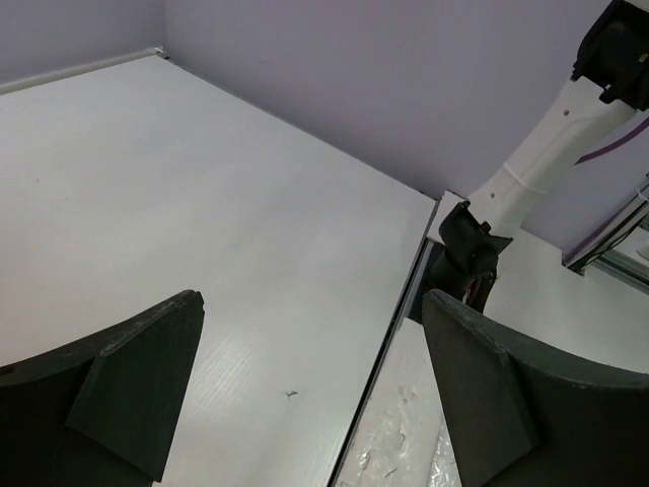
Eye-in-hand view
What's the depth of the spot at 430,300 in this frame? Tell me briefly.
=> 13.7 centimeters.
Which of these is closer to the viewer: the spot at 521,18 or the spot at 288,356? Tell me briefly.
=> It's the spot at 288,356.
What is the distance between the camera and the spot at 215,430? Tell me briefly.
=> Somewhere near 37.8 centimeters.
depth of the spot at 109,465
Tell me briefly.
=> Looks like 8.7 centimeters.
